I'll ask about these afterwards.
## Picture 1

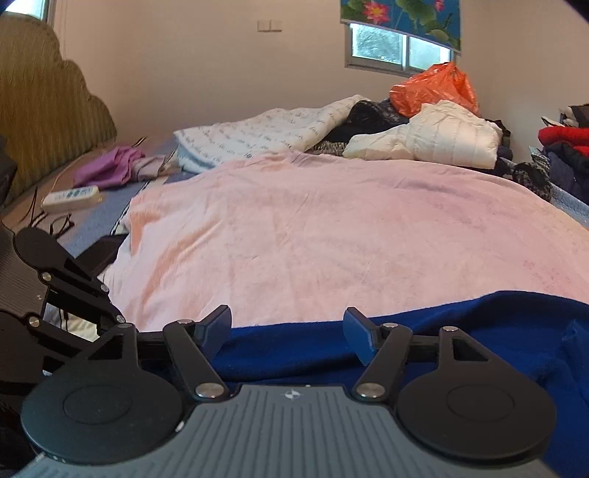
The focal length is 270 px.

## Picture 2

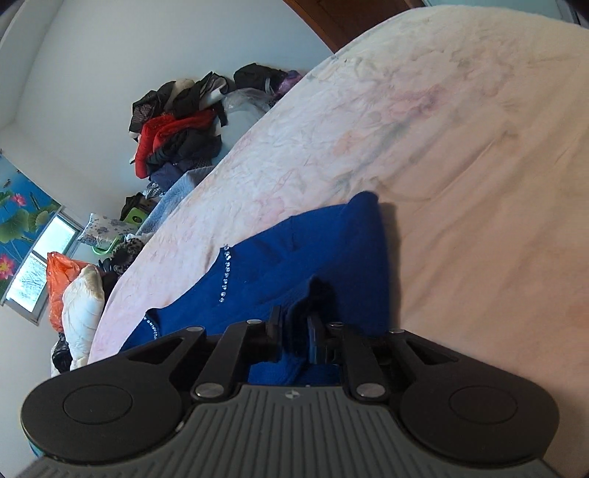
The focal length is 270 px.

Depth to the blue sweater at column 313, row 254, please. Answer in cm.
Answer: 18.7
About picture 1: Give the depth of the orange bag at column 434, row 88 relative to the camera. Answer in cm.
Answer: 84.7
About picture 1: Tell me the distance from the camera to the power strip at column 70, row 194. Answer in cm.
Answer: 54.3
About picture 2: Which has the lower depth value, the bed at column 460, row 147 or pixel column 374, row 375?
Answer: pixel column 374, row 375
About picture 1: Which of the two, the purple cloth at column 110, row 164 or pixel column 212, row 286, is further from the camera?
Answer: purple cloth at column 110, row 164
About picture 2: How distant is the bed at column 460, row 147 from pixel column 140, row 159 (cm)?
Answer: 200.5
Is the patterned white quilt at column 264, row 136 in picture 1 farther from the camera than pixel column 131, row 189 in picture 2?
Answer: No.
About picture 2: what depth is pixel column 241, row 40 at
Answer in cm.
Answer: 152.8
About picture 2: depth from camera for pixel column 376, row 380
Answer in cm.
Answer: 6.1
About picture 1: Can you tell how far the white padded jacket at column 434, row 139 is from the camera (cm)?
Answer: 67.2
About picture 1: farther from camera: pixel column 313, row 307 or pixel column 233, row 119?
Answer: pixel column 233, row 119
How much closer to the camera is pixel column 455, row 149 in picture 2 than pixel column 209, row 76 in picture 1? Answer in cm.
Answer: 155.7
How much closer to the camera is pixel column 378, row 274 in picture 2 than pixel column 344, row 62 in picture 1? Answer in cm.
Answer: 166.5
